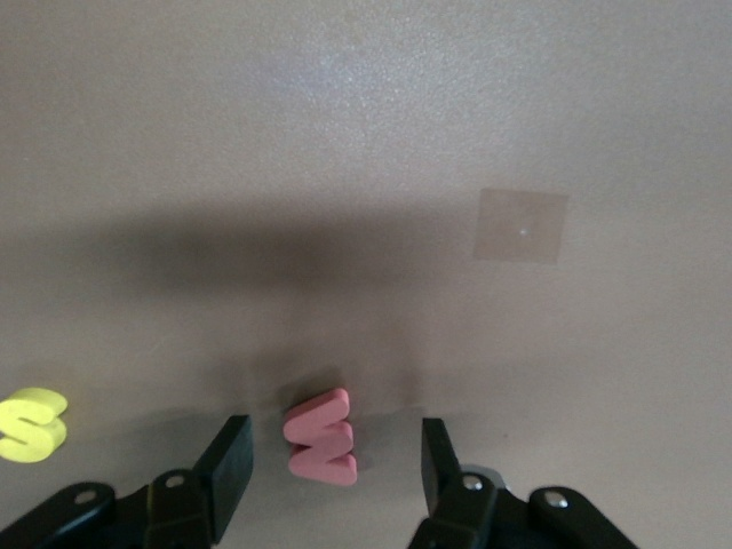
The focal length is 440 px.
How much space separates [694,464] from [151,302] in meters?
0.218

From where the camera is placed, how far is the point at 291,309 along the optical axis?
0.154 metres

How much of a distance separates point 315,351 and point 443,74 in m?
0.102

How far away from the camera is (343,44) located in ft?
0.444

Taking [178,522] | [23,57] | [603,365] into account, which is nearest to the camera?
[178,522]

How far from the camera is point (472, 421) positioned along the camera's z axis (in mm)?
167

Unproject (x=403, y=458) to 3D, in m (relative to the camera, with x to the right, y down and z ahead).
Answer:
(0.013, 0.070, 0.170)

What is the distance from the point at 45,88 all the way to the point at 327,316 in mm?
113

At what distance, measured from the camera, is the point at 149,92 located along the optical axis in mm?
136

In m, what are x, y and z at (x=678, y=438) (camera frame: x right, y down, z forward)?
(0.122, 0.064, 0.173)

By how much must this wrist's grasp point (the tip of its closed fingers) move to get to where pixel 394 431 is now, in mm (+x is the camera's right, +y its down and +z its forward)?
(20, -1, 3)

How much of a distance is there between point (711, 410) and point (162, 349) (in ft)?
0.684

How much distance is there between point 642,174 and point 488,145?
54 mm

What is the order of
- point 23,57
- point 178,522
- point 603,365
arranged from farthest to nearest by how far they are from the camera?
point 603,365, point 23,57, point 178,522

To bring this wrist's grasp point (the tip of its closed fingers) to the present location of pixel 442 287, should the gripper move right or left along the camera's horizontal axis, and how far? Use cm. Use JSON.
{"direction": "right", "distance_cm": 3.6}

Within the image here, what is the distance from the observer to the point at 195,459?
16.6 centimetres

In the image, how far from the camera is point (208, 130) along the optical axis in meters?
0.139

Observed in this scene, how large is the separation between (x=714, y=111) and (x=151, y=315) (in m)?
0.201

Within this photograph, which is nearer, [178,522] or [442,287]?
[178,522]

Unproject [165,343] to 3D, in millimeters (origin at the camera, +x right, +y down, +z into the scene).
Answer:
(-72, 24, 155)

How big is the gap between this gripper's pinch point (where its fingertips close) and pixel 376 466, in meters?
0.020

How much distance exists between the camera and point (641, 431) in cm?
17.2

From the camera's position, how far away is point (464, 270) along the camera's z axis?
0.503 feet

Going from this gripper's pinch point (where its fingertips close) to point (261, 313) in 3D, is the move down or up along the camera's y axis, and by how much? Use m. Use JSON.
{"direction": "up", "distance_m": 0.047}

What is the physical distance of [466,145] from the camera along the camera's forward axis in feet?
0.471
